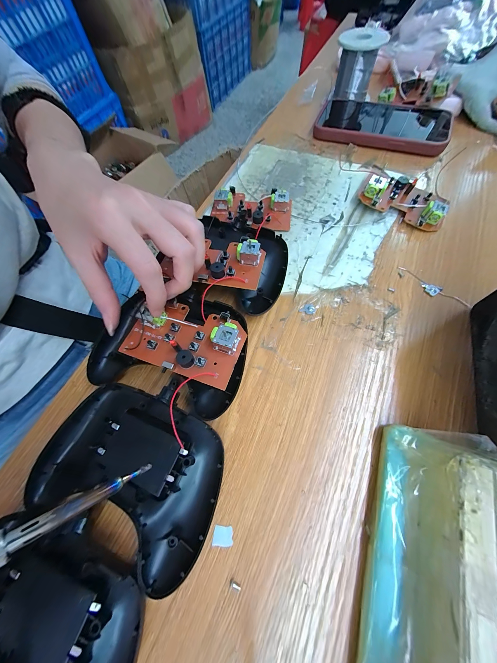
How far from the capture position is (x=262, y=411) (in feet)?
0.571

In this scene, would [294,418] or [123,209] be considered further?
[294,418]

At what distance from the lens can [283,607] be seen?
5.09 inches

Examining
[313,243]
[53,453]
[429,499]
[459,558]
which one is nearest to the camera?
[459,558]

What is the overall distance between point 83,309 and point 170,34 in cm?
179.5

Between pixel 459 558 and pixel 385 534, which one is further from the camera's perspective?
pixel 385 534

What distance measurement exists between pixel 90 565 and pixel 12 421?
230 mm

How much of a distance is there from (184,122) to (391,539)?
1.899 meters

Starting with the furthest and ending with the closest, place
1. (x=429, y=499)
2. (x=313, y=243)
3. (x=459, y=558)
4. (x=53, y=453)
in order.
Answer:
(x=313, y=243), (x=53, y=453), (x=429, y=499), (x=459, y=558)

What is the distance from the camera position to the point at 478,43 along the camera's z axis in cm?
31.1

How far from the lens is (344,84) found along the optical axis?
1.035ft

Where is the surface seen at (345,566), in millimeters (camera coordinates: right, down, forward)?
(59, 142, 136)

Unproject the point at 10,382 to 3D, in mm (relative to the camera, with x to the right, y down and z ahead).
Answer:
(-252, 54, 238)

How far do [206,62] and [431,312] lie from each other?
2.223 meters

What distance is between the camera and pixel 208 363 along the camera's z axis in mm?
170

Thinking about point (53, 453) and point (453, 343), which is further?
point (453, 343)

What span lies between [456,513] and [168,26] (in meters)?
2.076

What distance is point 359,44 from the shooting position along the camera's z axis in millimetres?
286

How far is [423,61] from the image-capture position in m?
0.324

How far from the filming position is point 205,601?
5.22 inches

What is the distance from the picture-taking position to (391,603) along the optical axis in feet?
0.382

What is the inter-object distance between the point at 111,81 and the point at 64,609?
186.1 cm

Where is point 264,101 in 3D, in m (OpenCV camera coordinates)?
(0.124, -1.721, 1.682)
